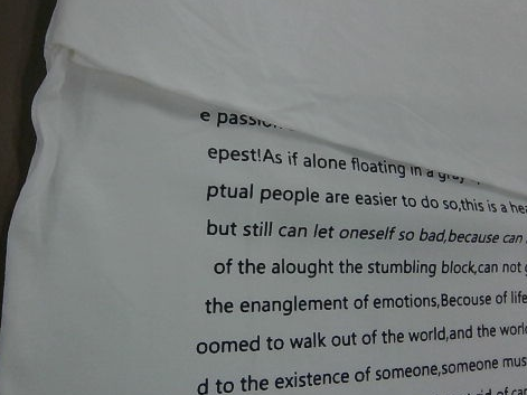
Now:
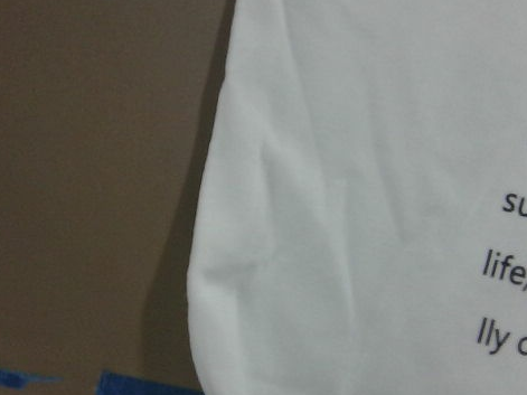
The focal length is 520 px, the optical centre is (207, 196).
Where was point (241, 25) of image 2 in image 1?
out of view
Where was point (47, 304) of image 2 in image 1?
out of view
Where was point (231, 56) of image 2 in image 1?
out of view
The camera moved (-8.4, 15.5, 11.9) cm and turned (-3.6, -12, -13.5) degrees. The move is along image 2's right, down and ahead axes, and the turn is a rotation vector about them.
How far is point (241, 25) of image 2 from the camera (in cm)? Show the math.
Match in image 1: out of view, so can't triangulate
Estimated depth ≈ 15.9 cm
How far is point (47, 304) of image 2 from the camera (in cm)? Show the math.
Match in image 1: out of view, so can't triangulate
Estimated depth ≈ 15.4 cm
